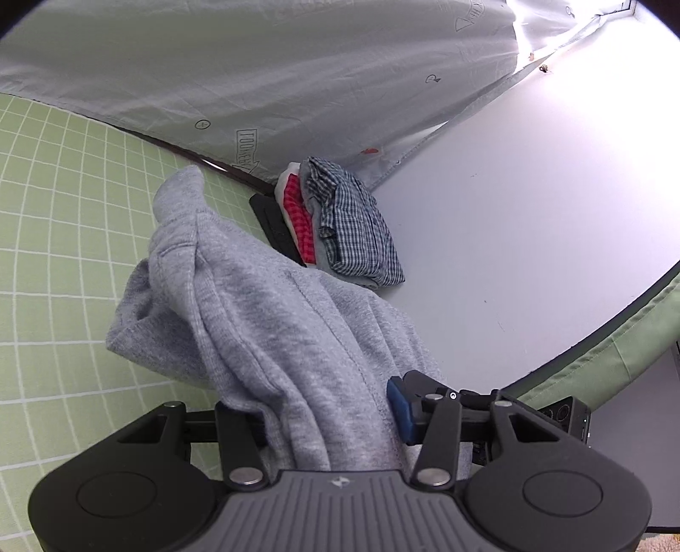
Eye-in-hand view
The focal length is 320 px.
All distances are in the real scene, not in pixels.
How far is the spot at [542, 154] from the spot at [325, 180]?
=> Somewhere around 55.4 cm.
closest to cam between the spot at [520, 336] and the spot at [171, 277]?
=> That would be the spot at [171, 277].
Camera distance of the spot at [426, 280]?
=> It's about 74.5 cm away.
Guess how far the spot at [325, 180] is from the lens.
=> 55.6 cm.
